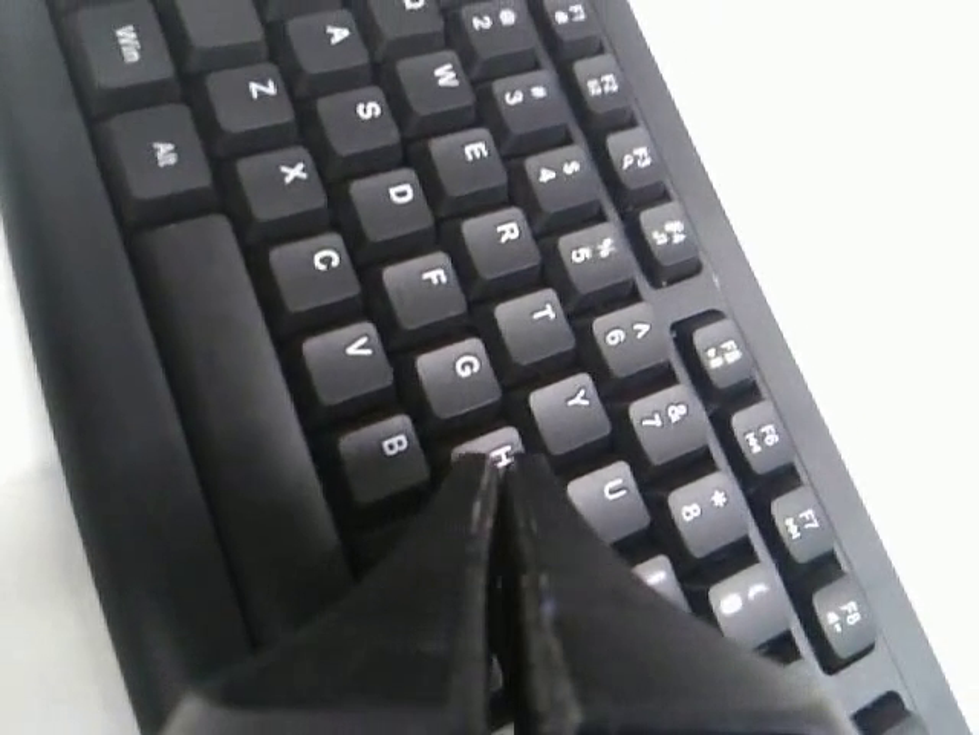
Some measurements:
For the keyboard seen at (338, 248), what's the left/right correction for the gripper? Round it. Write numbers in words.

three centimetres to the left

If I'm looking through this camera, how far away is the keyboard? Round it. Write numbers in words.

fifteen centimetres

In the camera on the hand, the keyboard is how much up or down from the gripper center line? Round it. Write numbers in words.

four centimetres up

